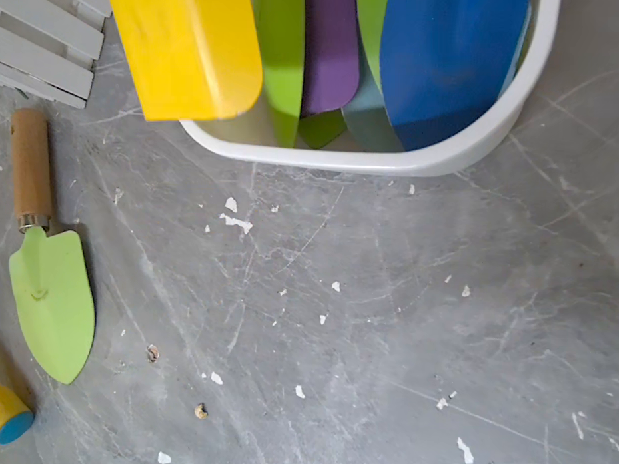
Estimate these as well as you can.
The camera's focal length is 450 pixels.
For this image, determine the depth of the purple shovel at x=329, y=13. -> 0.209 m
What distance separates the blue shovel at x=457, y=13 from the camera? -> 0.184 m
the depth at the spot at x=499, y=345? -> 0.199 m
